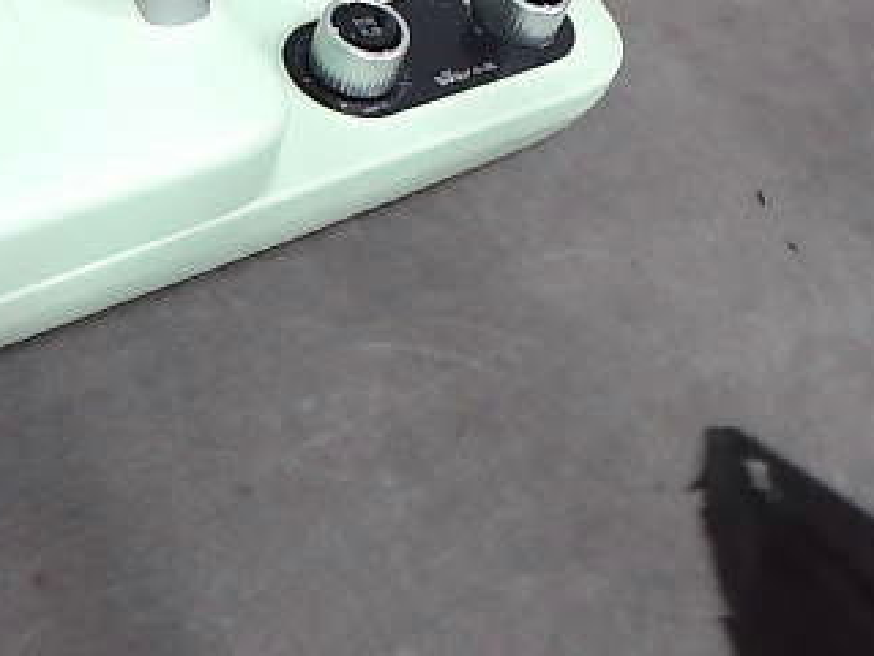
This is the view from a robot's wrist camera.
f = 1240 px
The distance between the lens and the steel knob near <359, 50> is 43 cm.
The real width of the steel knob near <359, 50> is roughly 3 cm.
